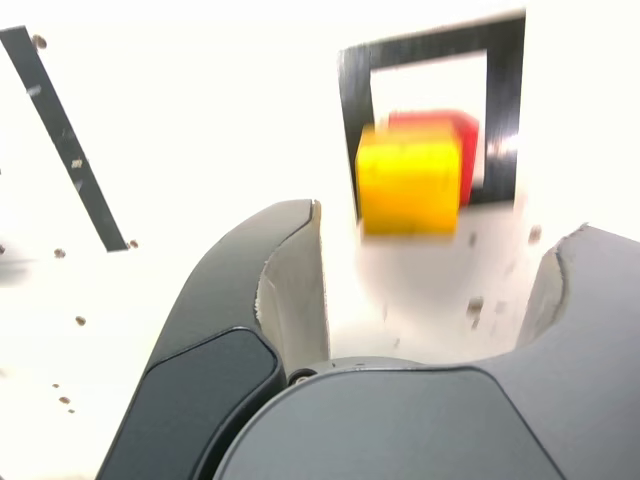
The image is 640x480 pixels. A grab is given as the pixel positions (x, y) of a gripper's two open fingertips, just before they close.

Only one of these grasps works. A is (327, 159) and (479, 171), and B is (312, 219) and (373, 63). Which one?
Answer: A

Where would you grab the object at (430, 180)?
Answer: [[337, 179], [472, 168]]

